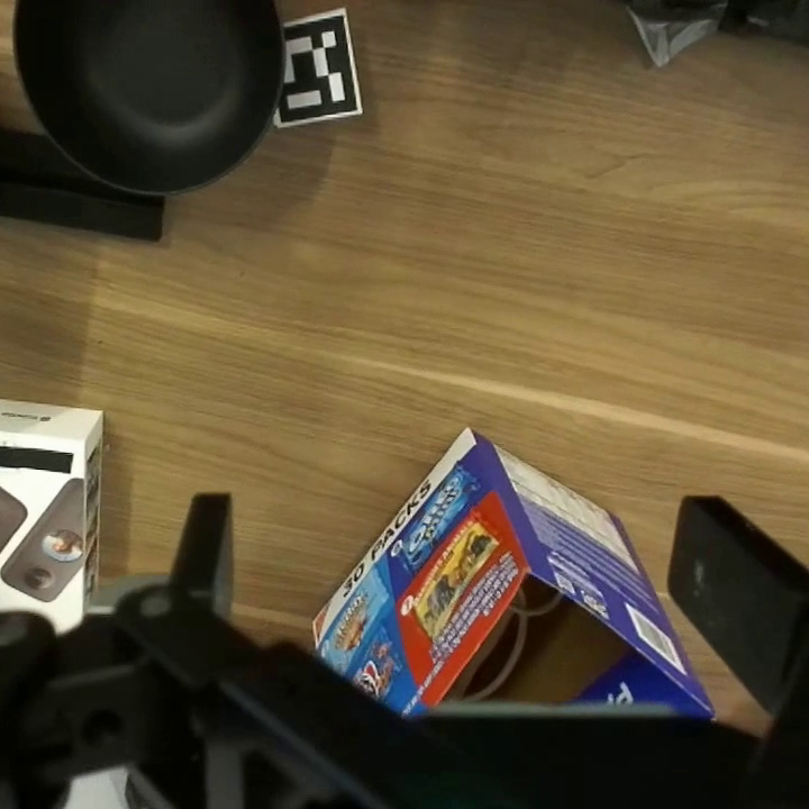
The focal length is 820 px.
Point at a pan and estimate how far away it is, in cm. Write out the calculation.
Pixel: (148, 74)
Edges: (27, 97), (278, 97)
Size in the image = 278 - 27 = 251 px
True size ≈ 16.5 cm
Distance = focal length × true size / size in the image = 820 × 16.5 / 251 = 53.9 cm
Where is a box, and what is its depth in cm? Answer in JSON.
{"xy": [424, 630], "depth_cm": 57.7}
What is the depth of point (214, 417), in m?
0.697
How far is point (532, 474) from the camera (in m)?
0.667
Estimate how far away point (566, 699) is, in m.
0.654
